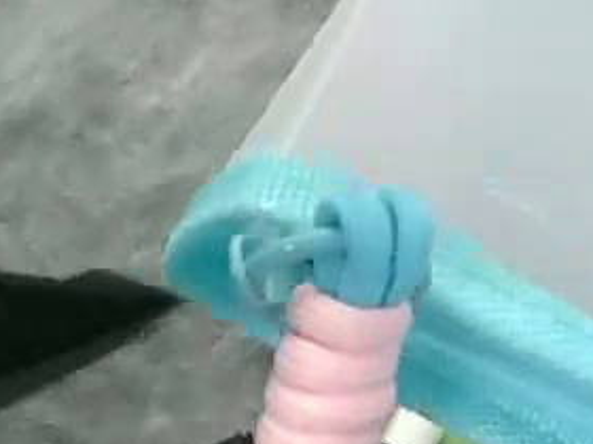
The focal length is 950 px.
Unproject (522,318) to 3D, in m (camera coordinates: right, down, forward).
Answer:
(0.032, 0.014, 0.135)

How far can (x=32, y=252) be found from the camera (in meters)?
0.227

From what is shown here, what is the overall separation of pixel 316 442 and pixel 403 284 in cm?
2.3

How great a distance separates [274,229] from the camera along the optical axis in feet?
0.407

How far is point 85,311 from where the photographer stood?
0.113m

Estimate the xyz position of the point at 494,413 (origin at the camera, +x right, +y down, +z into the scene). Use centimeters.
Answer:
(3.0, 2.9, 14.3)

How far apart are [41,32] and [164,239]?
0.199 ft

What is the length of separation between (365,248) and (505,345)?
0.124 feet

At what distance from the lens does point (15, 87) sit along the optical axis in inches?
9.46

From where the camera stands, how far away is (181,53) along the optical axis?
24.7 centimetres

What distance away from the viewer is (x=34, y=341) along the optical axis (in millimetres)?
106

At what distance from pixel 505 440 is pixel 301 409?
0.045 meters

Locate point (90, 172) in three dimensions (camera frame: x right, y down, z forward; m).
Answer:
(-0.049, -0.012, 0.235)

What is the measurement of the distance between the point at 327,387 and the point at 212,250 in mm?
30

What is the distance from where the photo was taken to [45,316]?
0.108m

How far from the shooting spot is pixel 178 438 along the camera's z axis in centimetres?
21.5

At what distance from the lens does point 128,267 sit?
0.747ft

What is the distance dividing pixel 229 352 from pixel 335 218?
4.63 inches
